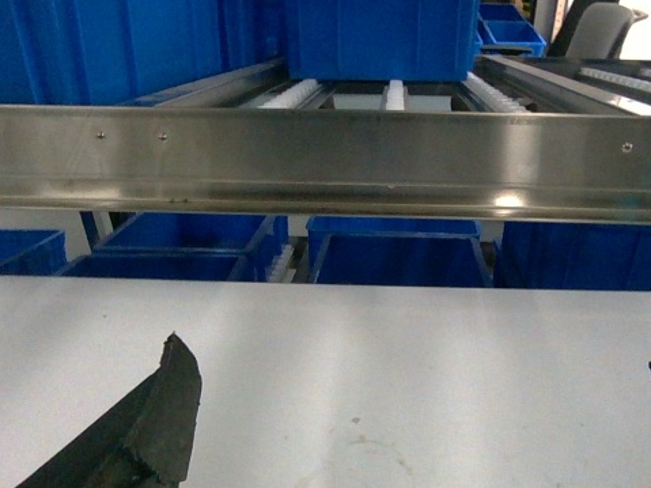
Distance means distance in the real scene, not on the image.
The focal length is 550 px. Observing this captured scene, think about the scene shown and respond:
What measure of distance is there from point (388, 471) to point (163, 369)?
1.033ft

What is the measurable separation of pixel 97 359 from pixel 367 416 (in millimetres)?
243

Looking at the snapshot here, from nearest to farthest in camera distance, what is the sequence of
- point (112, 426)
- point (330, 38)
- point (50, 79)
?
point (112, 426), point (50, 79), point (330, 38)

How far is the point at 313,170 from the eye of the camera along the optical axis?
1.681 feet

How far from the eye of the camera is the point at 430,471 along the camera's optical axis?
14.58 inches

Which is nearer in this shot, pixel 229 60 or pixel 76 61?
pixel 76 61

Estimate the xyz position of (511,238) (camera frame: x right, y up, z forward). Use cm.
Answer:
(34.4, 1.0, 99.0)

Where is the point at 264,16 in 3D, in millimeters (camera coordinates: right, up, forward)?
(-108, 407, 999)

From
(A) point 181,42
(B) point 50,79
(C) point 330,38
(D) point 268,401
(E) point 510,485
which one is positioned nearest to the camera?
(E) point 510,485

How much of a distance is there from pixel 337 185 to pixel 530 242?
19.58 inches

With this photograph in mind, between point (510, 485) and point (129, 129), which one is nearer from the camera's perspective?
point (510, 485)

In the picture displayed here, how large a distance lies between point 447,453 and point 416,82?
71.2cm

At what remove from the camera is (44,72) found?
0.52 m

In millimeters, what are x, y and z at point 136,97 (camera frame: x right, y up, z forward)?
(-203, 159, 617)

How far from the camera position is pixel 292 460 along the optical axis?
0.39m

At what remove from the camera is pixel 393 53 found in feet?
3.01

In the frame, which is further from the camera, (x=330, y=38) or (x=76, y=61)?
(x=330, y=38)

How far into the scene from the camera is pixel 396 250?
1.19m

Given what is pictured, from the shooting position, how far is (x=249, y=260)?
1124 mm

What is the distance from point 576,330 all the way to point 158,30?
57.6 centimetres

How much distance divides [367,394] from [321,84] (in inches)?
24.96

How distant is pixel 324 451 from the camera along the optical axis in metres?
0.39

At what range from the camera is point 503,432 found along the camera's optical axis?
0.40 m
